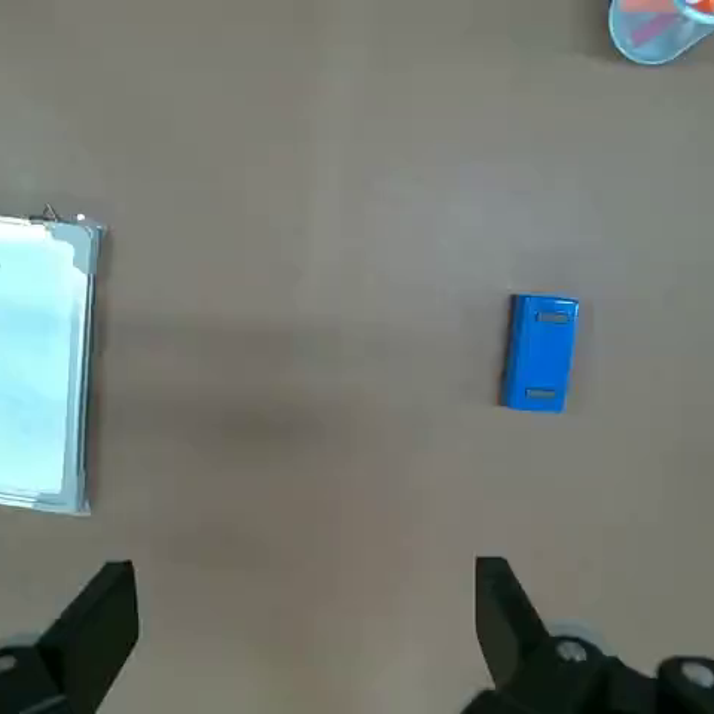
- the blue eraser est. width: 6 centimeters.
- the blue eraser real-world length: 11 centimeters.
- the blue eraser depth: 53 centimeters.
